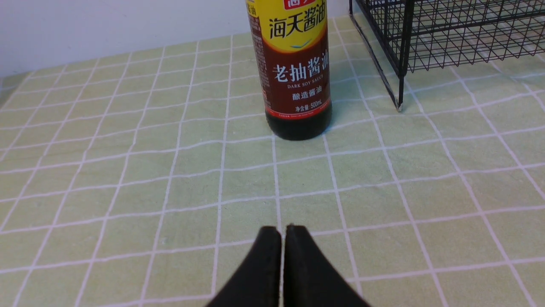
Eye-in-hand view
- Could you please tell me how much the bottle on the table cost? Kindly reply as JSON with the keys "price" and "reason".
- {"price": null, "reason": "The price can't be told from the photo."}
- Tell me how far into the scene the surface at (48, 178) sits, measured from the camera. Report lengths in inches.
- about 14.5 in
- Any idea how far the slim bottle located at (296, 72) is from the surface at (403, 272), in inches?
- about 6.6 in
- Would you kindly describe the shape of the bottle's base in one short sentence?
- The bottle's base is round.
- Is the slim bottle located at (296, 72) at less than 6 in from the camera? Yes or no?
- no
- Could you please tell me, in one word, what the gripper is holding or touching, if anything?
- Nothing
- In this picture, how far from the camera is the surface at (243, 35), in inches?
- about 21.3 in
